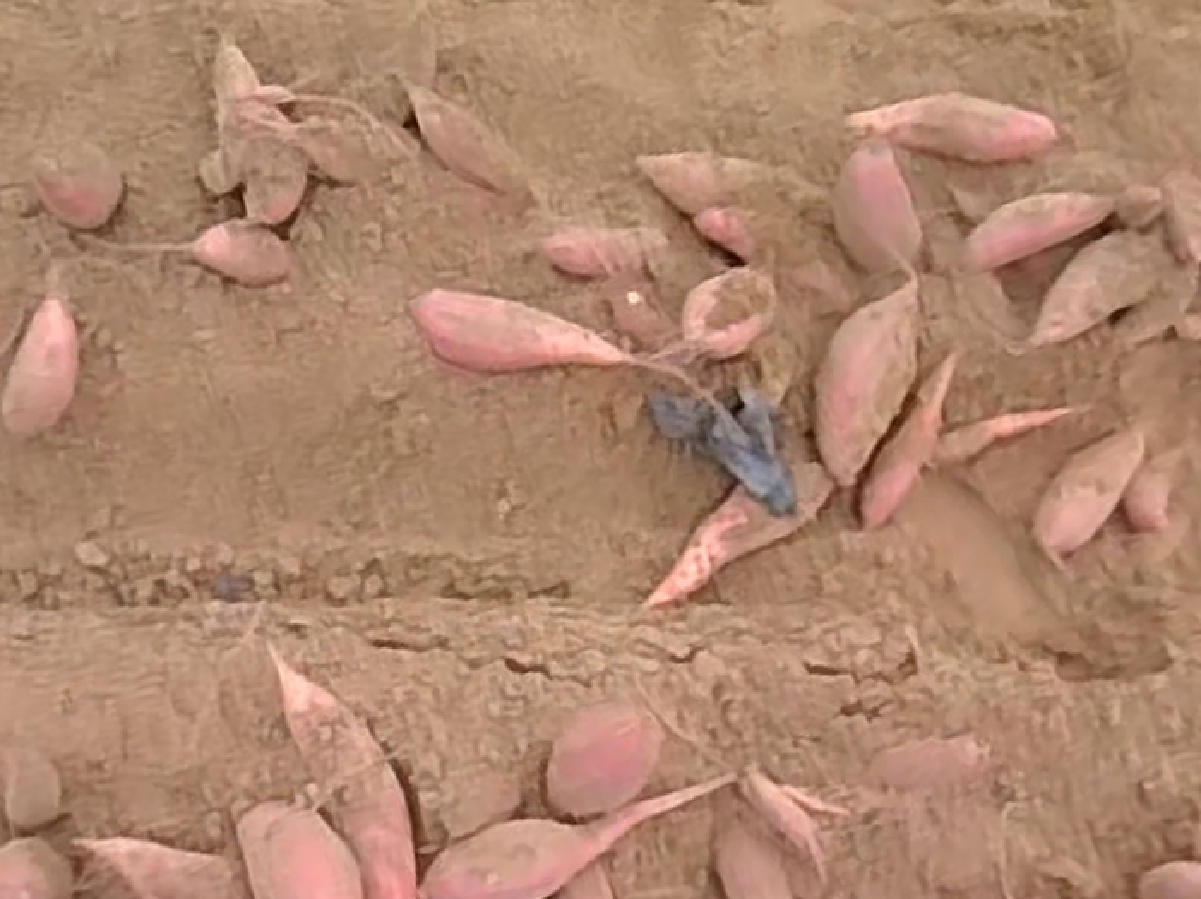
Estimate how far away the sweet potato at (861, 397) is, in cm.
144.8
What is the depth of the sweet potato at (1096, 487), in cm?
146.3
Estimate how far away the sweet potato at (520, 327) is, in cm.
142.4
